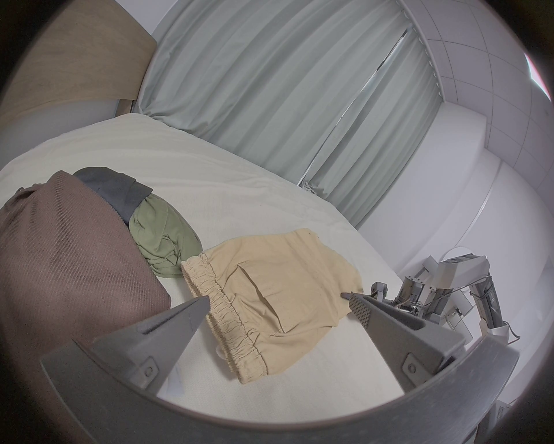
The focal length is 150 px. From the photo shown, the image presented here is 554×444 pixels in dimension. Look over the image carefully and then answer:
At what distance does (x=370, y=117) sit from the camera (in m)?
1.079

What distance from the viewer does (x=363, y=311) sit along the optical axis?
0.077m

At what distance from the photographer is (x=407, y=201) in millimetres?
1609

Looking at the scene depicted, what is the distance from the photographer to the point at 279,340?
5.91 inches

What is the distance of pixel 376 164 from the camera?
1496 millimetres

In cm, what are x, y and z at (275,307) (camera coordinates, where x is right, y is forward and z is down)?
(-0.1, 18.3, 11.3)

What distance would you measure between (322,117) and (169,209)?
4.206ft

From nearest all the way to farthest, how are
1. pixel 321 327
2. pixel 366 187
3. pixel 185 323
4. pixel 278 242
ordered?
1. pixel 185 323
2. pixel 321 327
3. pixel 278 242
4. pixel 366 187

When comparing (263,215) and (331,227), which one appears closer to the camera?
(263,215)

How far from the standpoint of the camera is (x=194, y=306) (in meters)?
0.074

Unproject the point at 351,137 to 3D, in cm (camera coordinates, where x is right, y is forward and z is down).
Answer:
(68.6, 118.4, -78.4)

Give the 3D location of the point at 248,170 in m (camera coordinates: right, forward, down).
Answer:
(-0.164, 0.835, -0.303)

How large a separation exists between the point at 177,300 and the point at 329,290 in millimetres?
271

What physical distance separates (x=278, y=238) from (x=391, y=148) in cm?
194.7

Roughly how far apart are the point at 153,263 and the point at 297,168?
4.282 ft

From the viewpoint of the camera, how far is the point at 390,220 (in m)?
1.774

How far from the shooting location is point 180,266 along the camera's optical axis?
0.175 meters

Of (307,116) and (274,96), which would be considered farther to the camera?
(307,116)

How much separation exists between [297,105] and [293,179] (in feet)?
2.081

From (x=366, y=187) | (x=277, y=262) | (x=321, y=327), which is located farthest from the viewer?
(x=366, y=187)

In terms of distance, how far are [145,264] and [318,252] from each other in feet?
1.205

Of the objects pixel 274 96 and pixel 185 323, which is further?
pixel 274 96

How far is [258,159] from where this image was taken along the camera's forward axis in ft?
3.743
